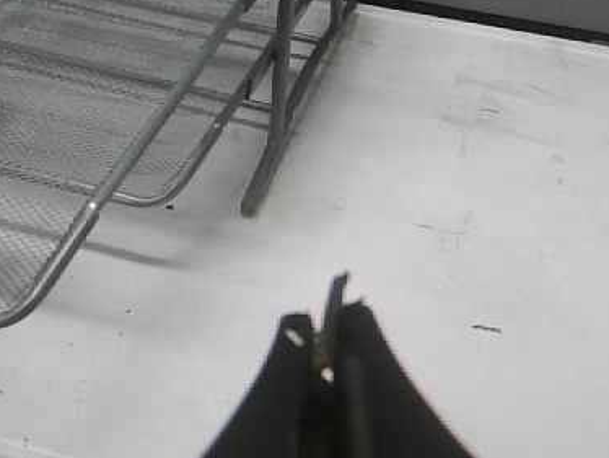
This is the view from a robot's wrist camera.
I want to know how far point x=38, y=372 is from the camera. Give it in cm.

40.1 centimetres.

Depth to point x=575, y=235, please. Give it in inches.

19.8 inches.

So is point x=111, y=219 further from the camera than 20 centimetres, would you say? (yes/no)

Yes.

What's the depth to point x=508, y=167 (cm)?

54.9 centimetres.

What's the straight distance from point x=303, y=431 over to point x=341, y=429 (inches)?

0.3 inches.

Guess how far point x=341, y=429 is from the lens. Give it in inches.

3.6 inches.

